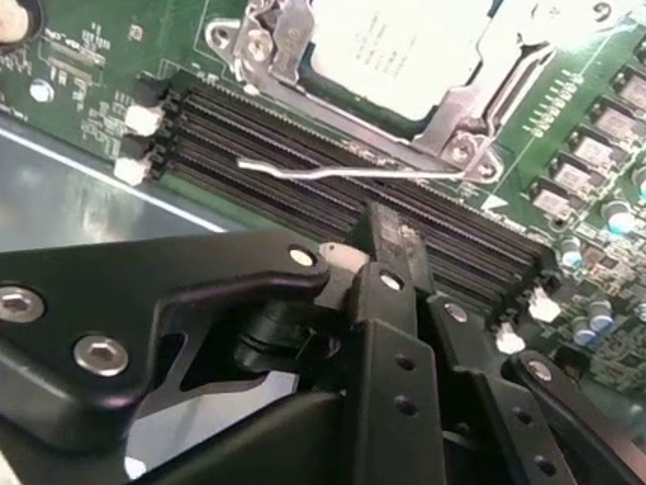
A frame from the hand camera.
> Which one is closer up, point x=76, y=27 or point x=300, y=482?
point x=300, y=482
> Looking at this photo, what's the depth of the green board located at x=45, y=50?
8.0 in
> How far into the scene is point x=244, y=0, counting from the camera?
7.1 in
> Is point x=437, y=333 more than 3 in from where the picture was taken? Yes or no?
yes
